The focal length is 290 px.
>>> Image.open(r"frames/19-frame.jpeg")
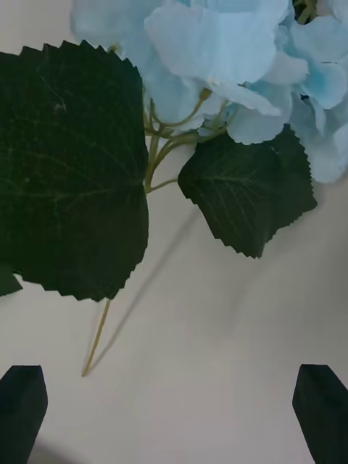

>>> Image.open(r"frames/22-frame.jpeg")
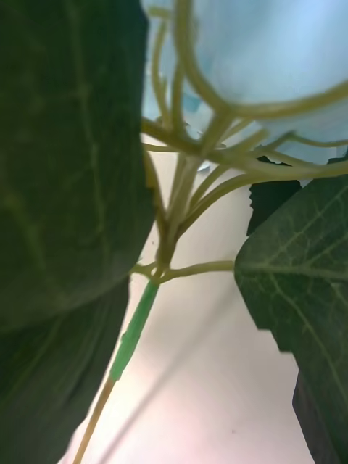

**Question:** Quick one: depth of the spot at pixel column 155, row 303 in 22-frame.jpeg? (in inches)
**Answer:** From the lens, the spot at pixel column 155, row 303 in 22-frame.jpeg is about 5.9 inches away.

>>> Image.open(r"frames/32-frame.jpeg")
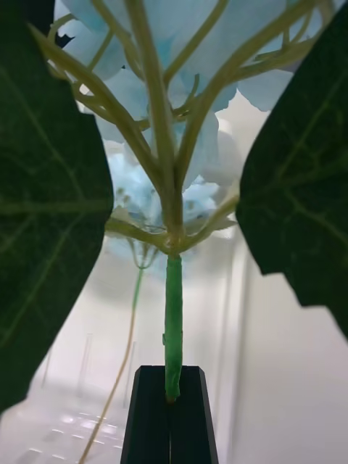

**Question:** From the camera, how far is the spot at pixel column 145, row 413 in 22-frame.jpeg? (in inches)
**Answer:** The distance from the camera to the spot at pixel column 145, row 413 in 22-frame.jpeg comes out to 6.1 inches.

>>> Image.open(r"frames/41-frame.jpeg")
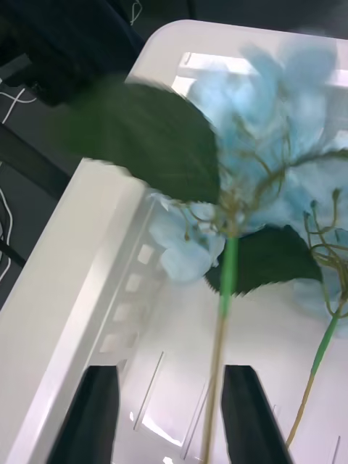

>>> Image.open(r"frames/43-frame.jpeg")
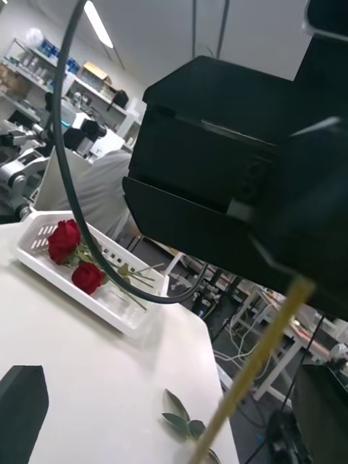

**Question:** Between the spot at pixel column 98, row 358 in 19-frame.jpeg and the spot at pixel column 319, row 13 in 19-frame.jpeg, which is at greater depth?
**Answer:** Between the spot at pixel column 319, row 13 in 19-frame.jpeg and the spot at pixel column 98, row 358 in 19-frame.jpeg, the one that lies farther from the camera is the spot at pixel column 98, row 358 in 19-frame.jpeg.

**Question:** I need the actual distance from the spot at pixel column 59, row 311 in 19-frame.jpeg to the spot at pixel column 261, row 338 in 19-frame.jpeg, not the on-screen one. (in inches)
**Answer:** The straight-line distance between the spot at pixel column 59, row 311 in 19-frame.jpeg and the spot at pixel column 261, row 338 in 19-frame.jpeg is 7.3 inches.

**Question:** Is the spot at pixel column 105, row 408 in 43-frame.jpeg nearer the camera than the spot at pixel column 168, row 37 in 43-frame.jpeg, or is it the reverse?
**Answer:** Comparing the spot at pixel column 105, row 408 in 43-frame.jpeg and the spot at pixel column 168, row 37 in 43-frame.jpeg, the smaller distance from the camera belongs to the spot at pixel column 105, row 408 in 43-frame.jpeg.

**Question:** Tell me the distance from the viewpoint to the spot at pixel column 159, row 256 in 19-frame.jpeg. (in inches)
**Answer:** Seen from the camera, the spot at pixel column 159, row 256 in 19-frame.jpeg lies at a depth of 9.8 inches.

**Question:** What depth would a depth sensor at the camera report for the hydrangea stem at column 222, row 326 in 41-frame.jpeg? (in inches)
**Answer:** The photo places the hydrangea stem at column 222, row 326 in 41-frame.jpeg at a depth of 10.5 inches.

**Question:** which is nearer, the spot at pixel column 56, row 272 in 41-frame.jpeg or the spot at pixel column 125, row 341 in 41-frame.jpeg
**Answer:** Between the spot at pixel column 56, row 272 in 41-frame.jpeg and the spot at pixel column 125, row 341 in 41-frame.jpeg, the one that comes first in depth is the spot at pixel column 125, row 341 in 41-frame.jpeg.

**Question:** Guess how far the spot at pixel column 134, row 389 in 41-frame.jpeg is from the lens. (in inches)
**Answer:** From the lens, the spot at pixel column 134, row 389 in 41-frame.jpeg is about 10.7 inches away.

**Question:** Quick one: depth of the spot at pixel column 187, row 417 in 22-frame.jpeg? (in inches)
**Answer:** The distance from the camera to the spot at pixel column 187, row 417 in 22-frame.jpeg comes out to 5.9 inches.

